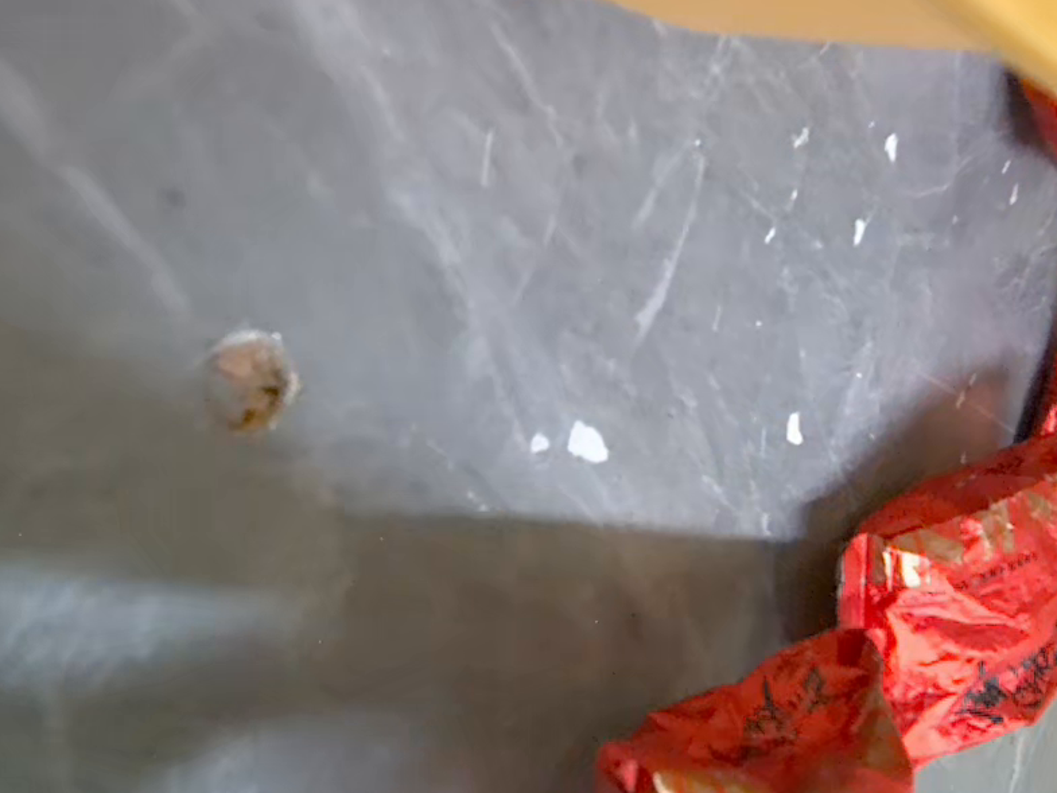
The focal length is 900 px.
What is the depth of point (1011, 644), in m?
0.19
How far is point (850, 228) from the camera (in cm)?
17.4
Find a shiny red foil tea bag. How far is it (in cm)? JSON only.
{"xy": [967, 574], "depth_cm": 18.6}
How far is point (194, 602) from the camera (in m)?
0.09
